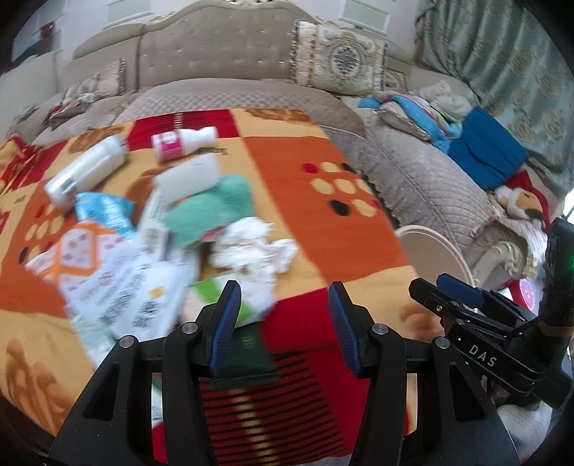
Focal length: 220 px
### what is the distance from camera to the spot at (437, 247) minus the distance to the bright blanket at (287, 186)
Around 9.7cm.

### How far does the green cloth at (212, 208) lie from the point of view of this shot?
Around 18.9cm.

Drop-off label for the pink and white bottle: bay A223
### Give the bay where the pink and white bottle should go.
Bay A223

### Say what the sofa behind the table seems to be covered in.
It seems to be covered in quilted fabric.

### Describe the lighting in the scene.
Bright and fairly even

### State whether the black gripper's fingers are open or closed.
Open

